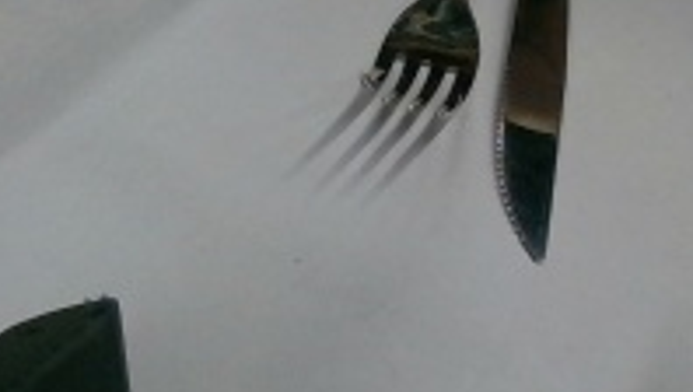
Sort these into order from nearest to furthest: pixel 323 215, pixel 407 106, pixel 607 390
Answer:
pixel 607 390 → pixel 323 215 → pixel 407 106

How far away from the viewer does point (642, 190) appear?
16.3 centimetres

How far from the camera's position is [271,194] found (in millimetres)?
159

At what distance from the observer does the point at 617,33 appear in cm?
20.0

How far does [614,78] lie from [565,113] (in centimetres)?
2.0

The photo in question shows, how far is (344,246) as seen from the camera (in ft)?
0.49

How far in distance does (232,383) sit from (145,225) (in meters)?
0.04

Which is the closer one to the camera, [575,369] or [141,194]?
[575,369]

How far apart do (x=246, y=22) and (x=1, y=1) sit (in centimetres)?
5.8

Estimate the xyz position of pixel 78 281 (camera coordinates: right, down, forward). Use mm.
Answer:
(-49, 16, 144)

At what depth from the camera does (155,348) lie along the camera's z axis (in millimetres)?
134

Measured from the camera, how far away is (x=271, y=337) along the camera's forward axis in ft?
0.45

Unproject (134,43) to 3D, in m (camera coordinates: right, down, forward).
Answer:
(-0.049, -0.035, 0.189)

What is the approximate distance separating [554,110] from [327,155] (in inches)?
2.18

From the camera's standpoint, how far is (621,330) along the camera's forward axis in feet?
0.46

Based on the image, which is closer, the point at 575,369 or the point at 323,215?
the point at 575,369

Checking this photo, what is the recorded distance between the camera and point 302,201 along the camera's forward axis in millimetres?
158
